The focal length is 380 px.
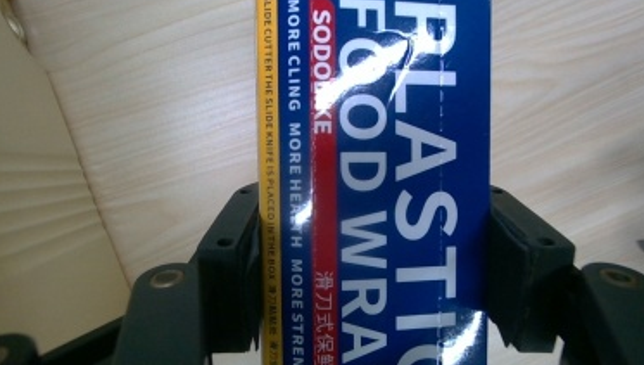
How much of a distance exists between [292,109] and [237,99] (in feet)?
0.662

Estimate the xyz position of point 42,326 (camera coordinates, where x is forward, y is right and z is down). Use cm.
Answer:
(16.4, -12.2, 6.2)

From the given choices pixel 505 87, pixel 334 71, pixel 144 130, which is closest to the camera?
pixel 334 71

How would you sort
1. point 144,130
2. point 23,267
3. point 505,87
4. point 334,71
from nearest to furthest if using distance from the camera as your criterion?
1. point 334,71
2. point 23,267
3. point 144,130
4. point 505,87

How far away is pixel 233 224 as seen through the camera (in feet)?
0.263

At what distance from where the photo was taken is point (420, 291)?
3.30 inches

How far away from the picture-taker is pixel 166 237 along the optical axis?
27.1cm

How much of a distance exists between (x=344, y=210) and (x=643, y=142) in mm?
377

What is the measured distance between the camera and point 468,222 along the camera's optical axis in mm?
85

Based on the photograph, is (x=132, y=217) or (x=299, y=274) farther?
(x=132, y=217)

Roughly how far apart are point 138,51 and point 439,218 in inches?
9.86

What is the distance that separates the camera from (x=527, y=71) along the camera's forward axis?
304 millimetres

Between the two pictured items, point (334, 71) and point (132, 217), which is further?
point (132, 217)

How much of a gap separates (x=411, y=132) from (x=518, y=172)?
27.0cm

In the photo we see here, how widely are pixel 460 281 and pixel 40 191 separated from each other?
209 millimetres

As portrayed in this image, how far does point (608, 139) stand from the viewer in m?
0.322

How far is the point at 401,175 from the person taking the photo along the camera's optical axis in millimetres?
83

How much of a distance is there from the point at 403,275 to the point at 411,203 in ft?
0.054

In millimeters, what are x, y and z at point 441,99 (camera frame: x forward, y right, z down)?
(83, 27, -19)

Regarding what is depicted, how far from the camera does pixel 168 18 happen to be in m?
0.259

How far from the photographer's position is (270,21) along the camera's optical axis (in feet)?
0.261

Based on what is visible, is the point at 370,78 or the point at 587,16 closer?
the point at 370,78

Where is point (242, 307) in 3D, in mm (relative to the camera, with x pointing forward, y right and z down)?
(73, -16, 24)
